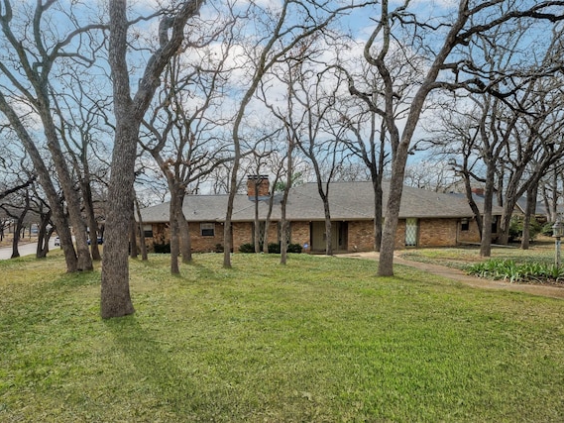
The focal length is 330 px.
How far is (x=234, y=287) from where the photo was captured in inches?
313

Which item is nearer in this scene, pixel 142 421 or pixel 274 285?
pixel 142 421

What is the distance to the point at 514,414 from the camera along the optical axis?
2651mm

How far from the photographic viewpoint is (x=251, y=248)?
2105cm

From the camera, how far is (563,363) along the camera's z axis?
11.8 ft

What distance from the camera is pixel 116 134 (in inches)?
212

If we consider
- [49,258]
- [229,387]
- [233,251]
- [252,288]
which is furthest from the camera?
[233,251]

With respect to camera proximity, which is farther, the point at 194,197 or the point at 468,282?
the point at 194,197

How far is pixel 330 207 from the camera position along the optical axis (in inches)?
858

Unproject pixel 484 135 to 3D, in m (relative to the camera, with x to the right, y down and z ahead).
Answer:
(9.95, -3.75, 15.58)

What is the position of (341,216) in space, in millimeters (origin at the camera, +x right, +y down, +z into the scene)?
(3772, 317, 20342)

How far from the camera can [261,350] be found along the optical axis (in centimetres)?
403

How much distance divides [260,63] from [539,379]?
9980 mm

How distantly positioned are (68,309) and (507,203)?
22.0m

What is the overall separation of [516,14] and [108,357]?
1022 centimetres

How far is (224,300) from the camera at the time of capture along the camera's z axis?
6.62 meters

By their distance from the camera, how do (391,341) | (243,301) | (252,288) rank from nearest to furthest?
1. (391,341)
2. (243,301)
3. (252,288)

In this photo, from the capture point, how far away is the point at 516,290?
24.2 feet

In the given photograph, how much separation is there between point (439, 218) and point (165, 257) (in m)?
17.1

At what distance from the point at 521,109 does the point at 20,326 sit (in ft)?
37.8

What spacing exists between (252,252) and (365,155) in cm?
928

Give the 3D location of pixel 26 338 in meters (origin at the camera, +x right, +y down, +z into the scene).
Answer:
(-3.59, 1.79, 4.73)

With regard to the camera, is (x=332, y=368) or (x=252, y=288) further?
(x=252, y=288)
